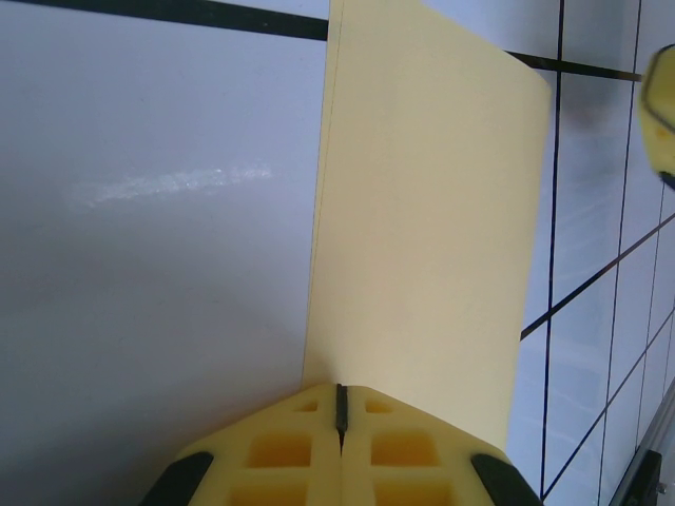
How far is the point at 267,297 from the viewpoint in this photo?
0.08m

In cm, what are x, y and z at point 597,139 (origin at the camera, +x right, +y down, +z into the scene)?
(12.2, -5.4, 19.3)

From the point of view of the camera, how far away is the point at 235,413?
3.10 inches

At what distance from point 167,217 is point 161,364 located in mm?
24

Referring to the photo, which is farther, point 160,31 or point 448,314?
point 448,314

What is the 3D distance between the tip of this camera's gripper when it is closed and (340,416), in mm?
19

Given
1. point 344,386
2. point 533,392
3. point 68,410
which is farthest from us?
point 533,392

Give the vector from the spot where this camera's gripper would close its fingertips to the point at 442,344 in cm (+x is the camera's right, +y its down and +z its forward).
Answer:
(3.0, -0.8, 3.1)

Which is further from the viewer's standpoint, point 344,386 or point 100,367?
point 344,386

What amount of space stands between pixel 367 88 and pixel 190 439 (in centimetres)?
7.8

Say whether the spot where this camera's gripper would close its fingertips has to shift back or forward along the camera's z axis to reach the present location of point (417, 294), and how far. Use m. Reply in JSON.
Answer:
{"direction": "forward", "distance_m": 0.019}

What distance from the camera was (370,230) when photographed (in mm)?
97

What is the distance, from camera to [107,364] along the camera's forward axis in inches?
2.45

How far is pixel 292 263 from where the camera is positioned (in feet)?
0.27

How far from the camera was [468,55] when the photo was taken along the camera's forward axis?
0.376ft

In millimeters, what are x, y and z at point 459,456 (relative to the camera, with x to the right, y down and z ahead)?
(19, 31, 63)

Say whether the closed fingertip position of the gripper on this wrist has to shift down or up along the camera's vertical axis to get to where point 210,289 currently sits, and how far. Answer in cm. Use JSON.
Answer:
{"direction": "up", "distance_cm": 2.8}

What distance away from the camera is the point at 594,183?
0.20 m

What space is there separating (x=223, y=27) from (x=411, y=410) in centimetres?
7.5

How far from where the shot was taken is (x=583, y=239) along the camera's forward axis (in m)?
0.20

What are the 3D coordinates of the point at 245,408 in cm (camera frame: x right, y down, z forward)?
(-1.7, 2.9, 8.0)

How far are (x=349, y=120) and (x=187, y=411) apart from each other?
65mm

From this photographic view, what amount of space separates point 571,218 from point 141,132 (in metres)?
0.18

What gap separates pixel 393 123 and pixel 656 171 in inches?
3.73

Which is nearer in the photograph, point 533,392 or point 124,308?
point 124,308

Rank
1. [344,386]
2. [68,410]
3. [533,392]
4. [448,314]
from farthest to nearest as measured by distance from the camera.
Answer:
[533,392] > [448,314] > [344,386] > [68,410]

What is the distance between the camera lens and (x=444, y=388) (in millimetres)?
129
